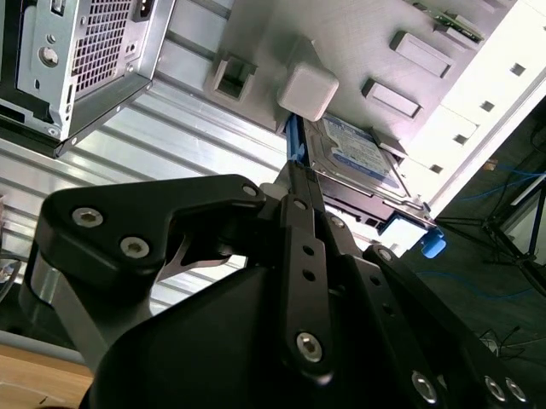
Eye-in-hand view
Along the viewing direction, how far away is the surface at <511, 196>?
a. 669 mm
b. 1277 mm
b
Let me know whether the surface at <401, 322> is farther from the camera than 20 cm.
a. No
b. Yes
a
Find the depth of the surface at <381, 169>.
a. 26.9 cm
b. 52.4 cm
a
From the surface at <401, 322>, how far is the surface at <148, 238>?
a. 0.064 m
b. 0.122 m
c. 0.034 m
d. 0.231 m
a
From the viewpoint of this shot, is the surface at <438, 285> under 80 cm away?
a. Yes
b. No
b
